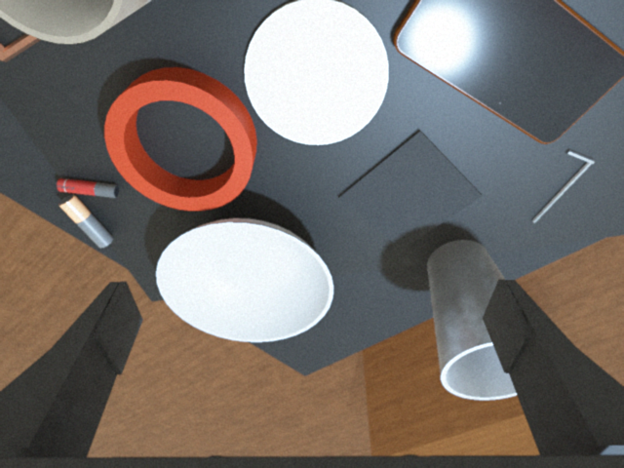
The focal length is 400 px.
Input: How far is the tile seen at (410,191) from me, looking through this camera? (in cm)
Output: 32.4
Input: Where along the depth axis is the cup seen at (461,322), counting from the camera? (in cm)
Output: 29.4
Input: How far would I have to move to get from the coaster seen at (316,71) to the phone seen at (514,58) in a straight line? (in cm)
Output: 12.4
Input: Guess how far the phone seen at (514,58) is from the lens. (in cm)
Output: 25.2
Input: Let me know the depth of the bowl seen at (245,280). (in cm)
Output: 39.5
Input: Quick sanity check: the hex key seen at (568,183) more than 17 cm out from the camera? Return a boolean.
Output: True
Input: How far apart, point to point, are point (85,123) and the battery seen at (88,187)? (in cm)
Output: 5.2
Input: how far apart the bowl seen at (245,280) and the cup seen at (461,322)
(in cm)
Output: 20.2
